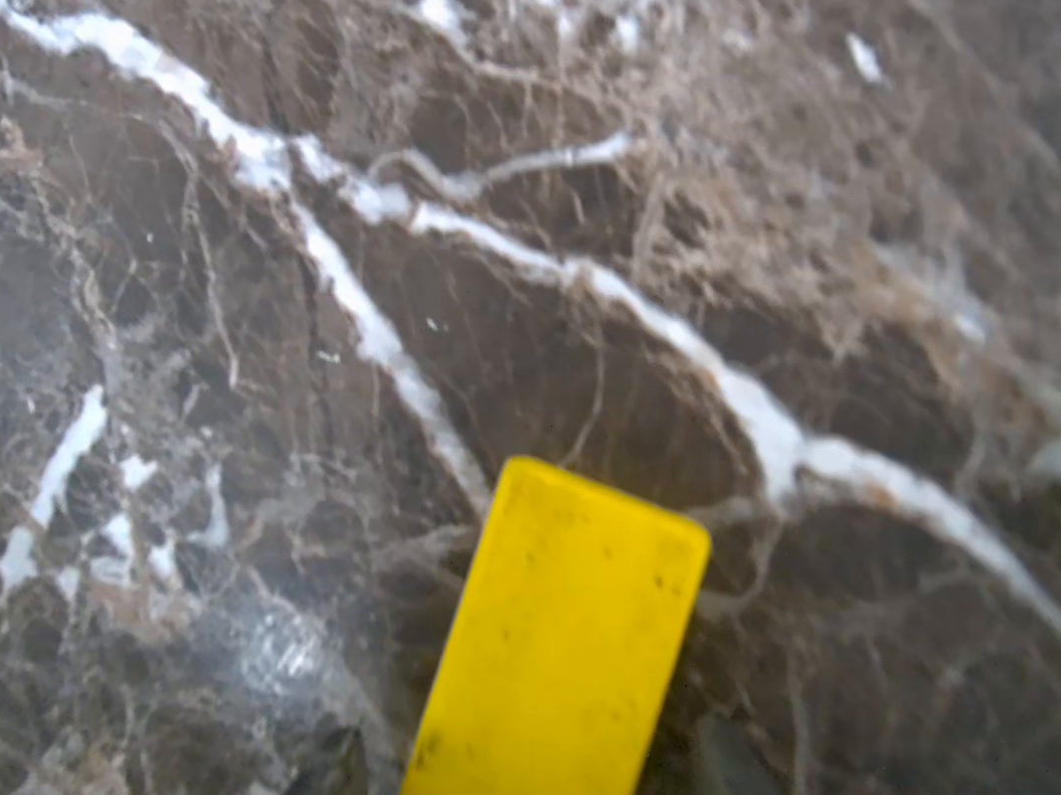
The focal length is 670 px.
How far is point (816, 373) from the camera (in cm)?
9.9
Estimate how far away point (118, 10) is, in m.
0.131
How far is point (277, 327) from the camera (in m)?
0.118
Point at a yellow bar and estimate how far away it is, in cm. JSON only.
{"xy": [585, 575], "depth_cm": 8.9}
